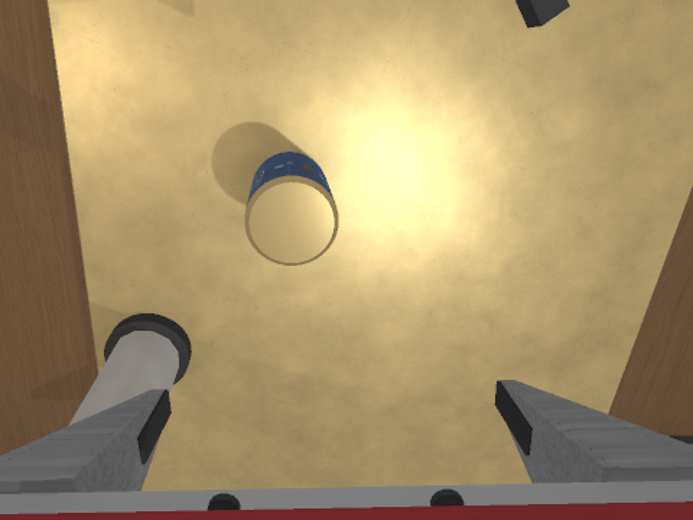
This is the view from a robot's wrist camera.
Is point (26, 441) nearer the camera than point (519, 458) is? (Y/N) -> N
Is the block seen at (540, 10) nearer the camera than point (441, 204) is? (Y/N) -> Y
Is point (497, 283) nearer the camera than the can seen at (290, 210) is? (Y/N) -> N
